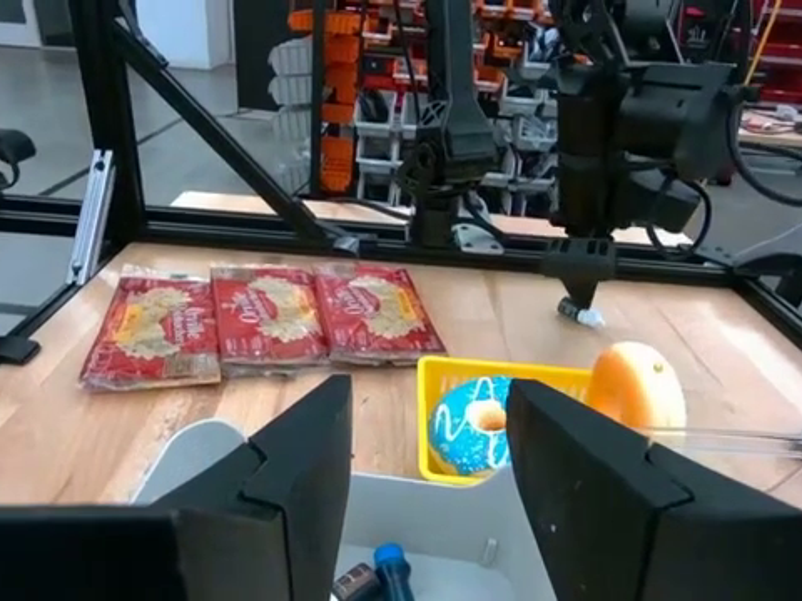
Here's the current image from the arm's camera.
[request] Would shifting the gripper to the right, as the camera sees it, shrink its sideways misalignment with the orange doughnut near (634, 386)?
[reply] yes
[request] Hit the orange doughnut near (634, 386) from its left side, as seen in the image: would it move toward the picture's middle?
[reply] no
